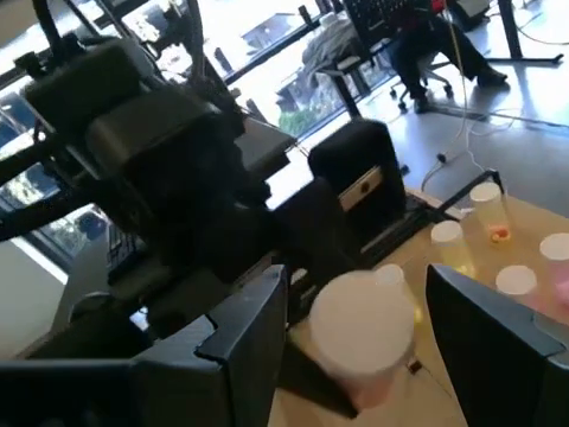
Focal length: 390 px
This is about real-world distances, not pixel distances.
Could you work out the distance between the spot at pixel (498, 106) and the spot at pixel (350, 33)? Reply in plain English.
It's about 1.1 m.

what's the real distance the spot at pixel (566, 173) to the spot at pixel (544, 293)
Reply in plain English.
That's roughly 1.8 m.

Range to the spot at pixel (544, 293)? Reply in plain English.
Around 0.3 m.

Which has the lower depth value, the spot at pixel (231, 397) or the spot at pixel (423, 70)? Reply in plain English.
The spot at pixel (231, 397), by the look of it.

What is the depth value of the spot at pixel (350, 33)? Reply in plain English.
About 2.1 m.

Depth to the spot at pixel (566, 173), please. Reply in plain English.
That's 1.6 m.

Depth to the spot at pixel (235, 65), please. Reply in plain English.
Depth: 3.4 m.

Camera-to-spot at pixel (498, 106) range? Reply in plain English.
Close to 2.4 m.

